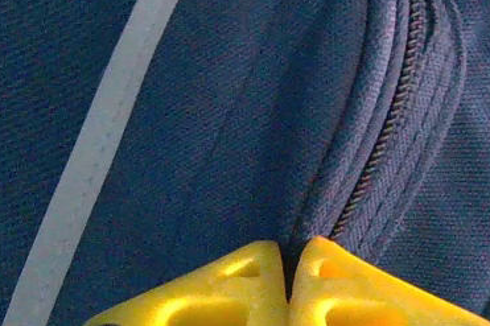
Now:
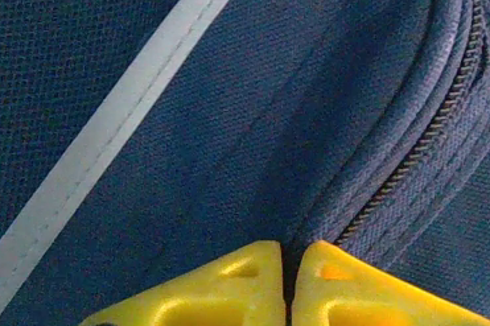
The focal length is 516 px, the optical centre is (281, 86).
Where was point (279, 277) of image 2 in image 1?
on the gripper
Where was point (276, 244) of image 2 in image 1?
on the gripper
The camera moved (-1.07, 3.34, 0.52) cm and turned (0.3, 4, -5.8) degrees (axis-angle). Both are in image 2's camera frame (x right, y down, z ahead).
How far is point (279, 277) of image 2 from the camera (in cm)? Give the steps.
In image 1: it moves with the camera, so can't triangulate
Depth ≈ 7.7 cm
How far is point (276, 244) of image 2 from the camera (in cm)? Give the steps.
In image 1: it moves with the camera, so can't triangulate
Depth ≈ 8.8 cm
